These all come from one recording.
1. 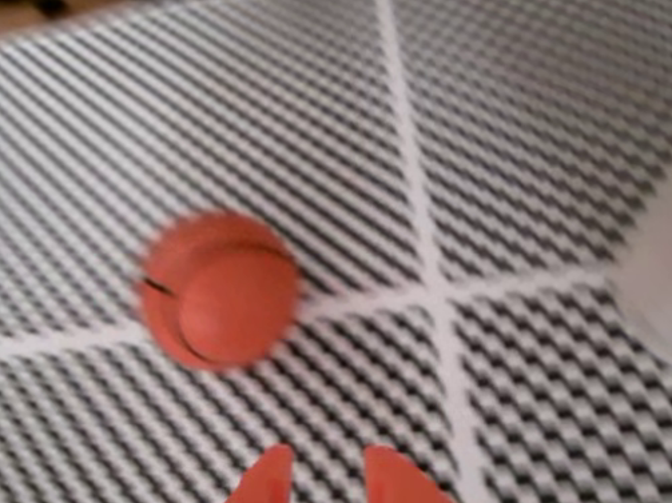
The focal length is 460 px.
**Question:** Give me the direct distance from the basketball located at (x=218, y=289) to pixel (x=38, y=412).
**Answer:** 0.118 m

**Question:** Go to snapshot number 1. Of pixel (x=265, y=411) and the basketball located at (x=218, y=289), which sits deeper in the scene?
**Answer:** pixel (x=265, y=411)

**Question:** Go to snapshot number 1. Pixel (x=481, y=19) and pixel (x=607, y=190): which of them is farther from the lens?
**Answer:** pixel (x=481, y=19)

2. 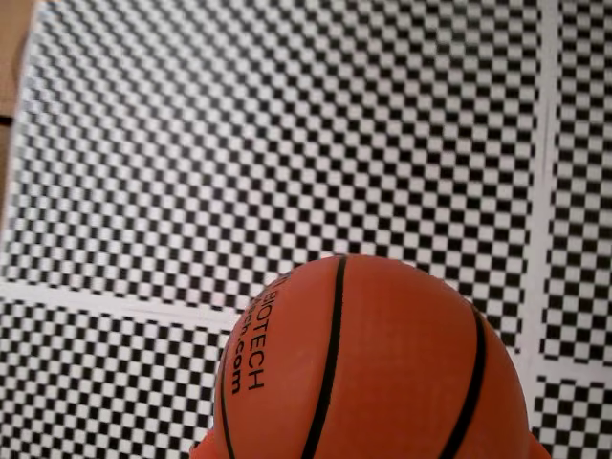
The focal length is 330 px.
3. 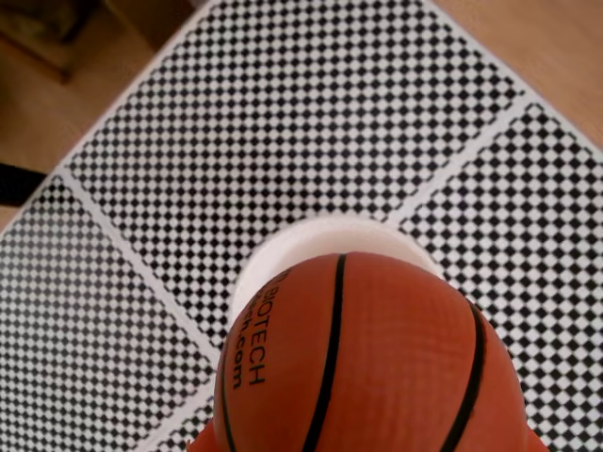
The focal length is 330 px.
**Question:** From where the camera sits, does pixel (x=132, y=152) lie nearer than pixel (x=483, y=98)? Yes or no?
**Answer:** no

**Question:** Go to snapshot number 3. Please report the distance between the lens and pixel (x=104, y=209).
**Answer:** 0.245 m

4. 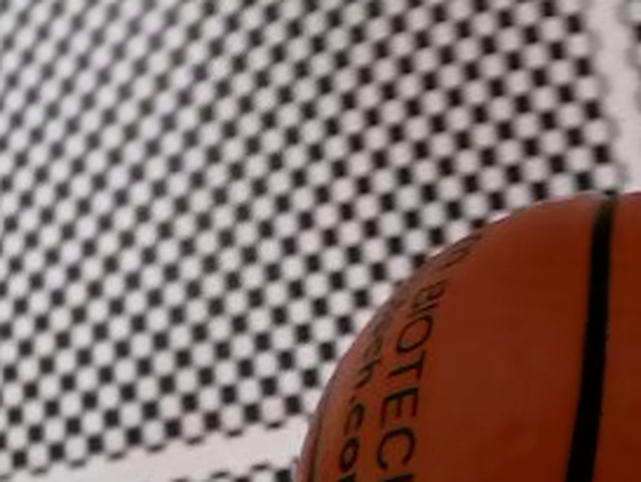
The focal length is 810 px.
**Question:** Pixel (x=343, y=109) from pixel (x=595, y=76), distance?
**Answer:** 0.079 m

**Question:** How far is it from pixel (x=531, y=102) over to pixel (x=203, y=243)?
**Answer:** 0.113 m

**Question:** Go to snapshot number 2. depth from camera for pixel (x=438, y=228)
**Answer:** 0.165 m

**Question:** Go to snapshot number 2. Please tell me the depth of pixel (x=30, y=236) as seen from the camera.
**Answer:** 0.188 m

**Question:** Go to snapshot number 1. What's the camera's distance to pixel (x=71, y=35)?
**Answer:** 0.282 m

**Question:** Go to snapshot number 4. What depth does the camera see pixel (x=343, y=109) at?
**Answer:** 0.256 m

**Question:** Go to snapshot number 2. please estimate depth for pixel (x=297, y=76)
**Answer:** 0.176 m

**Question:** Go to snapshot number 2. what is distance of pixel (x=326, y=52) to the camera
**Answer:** 0.175 m

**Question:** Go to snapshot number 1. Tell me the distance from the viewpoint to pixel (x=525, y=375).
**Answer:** 0.182 m

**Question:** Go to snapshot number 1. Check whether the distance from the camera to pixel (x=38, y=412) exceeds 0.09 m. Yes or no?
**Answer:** yes

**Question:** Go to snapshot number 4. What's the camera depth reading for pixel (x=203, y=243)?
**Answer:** 0.273 m

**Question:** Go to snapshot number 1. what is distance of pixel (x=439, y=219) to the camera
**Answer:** 0.206 m

